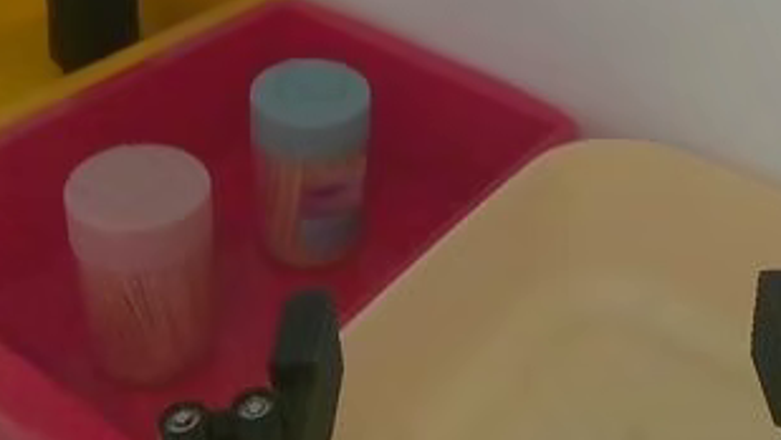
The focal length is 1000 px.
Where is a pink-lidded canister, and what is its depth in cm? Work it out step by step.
Position in the image: (140, 198)
Edge pixels: (134, 144), (149, 382)
Apparent span = √((149 − 134)² + (382 − 144)²) = 238 px
Physical span ≈ 8.8 cm
Depth = focal length × physical span / apparent span = 1000 × 8.8 / 238 = 37.0 cm
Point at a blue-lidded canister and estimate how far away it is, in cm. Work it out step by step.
Position in the image: (309, 104)
Edge pixels: (310, 59), (310, 264)
Apparent span = 264 − 59 = 205 px
Physical span ≈ 8.8 cm
Depth = focal length × physical span / apparent span = 1000 × 8.8 / 205 = 42.9 cm
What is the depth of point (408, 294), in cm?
33.8
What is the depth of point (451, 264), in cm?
36.0
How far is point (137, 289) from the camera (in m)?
0.342
